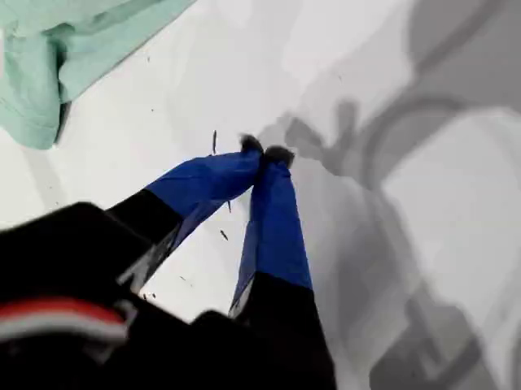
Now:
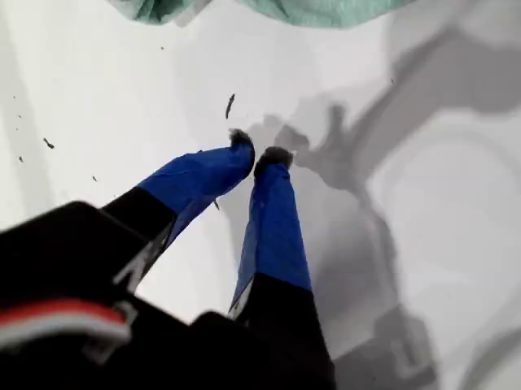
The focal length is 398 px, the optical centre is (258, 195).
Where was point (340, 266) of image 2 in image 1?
[348, 263]
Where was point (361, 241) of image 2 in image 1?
[358, 231]
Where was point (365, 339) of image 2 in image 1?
[394, 335]
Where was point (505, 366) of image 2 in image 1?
out of view
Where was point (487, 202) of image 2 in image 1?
[461, 154]
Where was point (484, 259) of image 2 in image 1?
[480, 212]
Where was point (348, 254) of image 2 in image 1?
[351, 248]
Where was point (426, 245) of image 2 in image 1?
[420, 215]
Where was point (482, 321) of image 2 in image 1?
[503, 280]
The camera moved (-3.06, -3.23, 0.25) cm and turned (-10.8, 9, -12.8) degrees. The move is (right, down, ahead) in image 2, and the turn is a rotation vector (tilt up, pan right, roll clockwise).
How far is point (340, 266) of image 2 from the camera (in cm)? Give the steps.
Same point in image 1: (348, 263)
Lens distortion: small
Without the rotation = (348, 263) rotated by (10.8, -9, 12.8) degrees = (275, 198)
Parallax in y = 198 − 266 = -68 px
Pixels from centre = 198 − 195 = 3 px
Depth = (focal length × move down − pixels from centre × move ahead) ÷ parallax = (398 × (-3.23) − 3 × 0.25) ÷ (-68) = (-1285.54 − 0.75) ÷ (-68) = -1286.29 ÷ (-68) = 18.9 cm
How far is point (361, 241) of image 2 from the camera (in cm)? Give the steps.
Same point in image 1: (358, 231)
Lens distortion: small
Without the rotation = (358, 231) rotated by (10.8, -9, 12.8) degrees = (292, 170)
Parallax in y = 170 − 241 = -71 px
Pixels from centre = 170 − 195 = -25 px
Depth = (focal length × move down − pixels from centre × move ahead) ÷ parallax = (398 × (-3.23) − (-25) × 0.25) ÷ (-71) = (-1285.54 − (-6.25)) ÷ (-71) = -1279.29 ÷ (-71) = 18.0 cm
